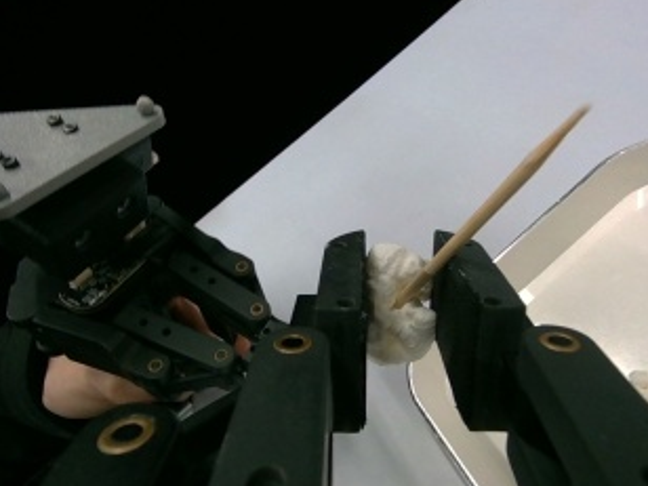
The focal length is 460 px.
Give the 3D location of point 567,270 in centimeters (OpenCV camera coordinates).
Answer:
(10.3, 1.2, 18.5)

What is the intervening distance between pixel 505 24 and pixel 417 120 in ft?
0.422

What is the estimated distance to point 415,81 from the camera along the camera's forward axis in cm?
42.6

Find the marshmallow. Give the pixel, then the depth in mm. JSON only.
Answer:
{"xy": [394, 306], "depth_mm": 87}

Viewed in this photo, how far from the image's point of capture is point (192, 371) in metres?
0.171

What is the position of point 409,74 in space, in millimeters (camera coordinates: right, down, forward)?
(85, -167, 448)

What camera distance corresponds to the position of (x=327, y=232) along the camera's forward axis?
333mm

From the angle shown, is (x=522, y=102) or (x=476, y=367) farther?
(x=522, y=102)

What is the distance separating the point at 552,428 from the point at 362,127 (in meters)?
0.395

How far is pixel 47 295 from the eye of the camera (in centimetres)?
16.8

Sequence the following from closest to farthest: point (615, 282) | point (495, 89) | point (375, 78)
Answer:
point (615, 282) → point (495, 89) → point (375, 78)

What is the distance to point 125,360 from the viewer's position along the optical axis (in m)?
0.164

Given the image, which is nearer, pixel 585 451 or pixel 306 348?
pixel 585 451

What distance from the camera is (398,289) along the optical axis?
0.292 ft

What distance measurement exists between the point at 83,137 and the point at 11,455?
8.06 inches

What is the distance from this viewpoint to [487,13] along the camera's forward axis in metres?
0.435

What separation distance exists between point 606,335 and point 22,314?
20.8 cm

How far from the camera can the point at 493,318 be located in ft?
0.231
